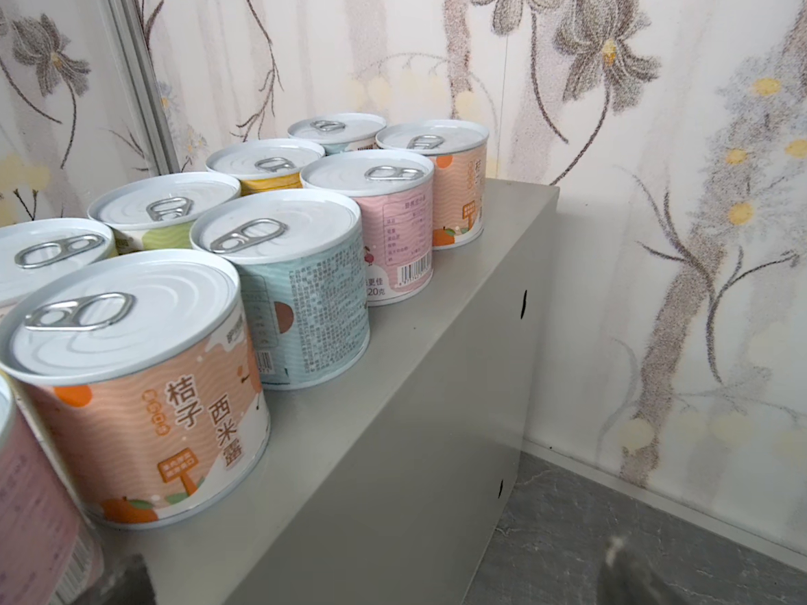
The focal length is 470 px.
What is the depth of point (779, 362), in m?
0.456
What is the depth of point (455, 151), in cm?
28.2
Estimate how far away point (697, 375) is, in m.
0.504
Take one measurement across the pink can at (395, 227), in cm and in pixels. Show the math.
True size ≈ 8.9 cm
Edge pixels: (354, 151), (427, 284)
Size in pixels = sqrt((427 - 354)^2 + (284 - 151)^2) = 152 px
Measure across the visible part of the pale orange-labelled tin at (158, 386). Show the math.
True size ≈ 9.5 cm
Edge pixels: (88, 269), (223, 494)
Size in pixels = sqrt((223 - 88)^2 + (494 - 269)^2) = 262 px
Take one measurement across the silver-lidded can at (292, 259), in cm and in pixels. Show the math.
True size ≈ 9.4 cm
Edge pixels: (260, 193), (347, 368)
Size in pixels = sqrt((347 - 260)^2 + (368 - 193)^2) = 195 px
